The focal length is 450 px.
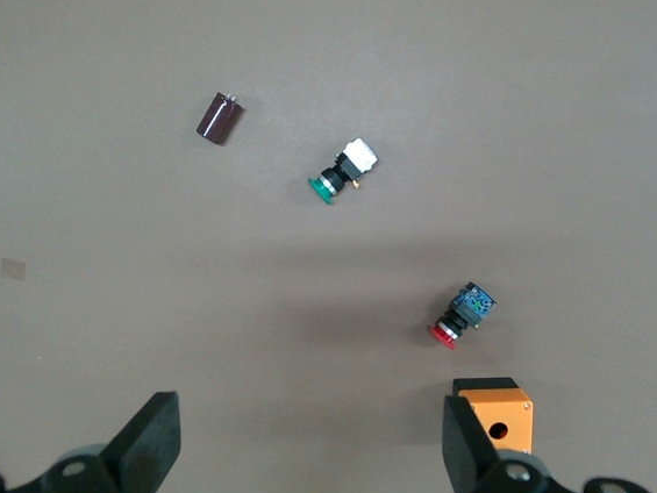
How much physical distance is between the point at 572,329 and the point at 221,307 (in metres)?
0.436

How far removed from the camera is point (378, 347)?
56.0 cm

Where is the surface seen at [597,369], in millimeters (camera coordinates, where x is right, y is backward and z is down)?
(339, -553, 155)

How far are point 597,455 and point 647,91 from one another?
45.7 cm

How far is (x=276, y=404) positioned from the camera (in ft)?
1.897

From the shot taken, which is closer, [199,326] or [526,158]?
[526,158]

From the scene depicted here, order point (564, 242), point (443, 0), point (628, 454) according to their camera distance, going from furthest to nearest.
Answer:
point (628, 454), point (564, 242), point (443, 0)

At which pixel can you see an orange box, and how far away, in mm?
(499, 416), 504 mm

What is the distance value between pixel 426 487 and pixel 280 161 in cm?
46.1

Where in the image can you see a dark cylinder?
(220, 116)

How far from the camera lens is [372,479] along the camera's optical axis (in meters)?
0.590

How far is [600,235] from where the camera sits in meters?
0.527

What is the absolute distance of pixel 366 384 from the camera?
569 mm

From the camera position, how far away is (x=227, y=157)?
530mm

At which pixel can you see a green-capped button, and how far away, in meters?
(342, 172), 0.504 meters

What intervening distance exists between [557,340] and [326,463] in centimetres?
33.5

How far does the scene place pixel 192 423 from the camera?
0.587m

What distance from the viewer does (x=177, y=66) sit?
1.693 feet

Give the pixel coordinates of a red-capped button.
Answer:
(463,314)

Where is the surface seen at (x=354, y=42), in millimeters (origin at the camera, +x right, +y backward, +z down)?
(29, -503, -231)
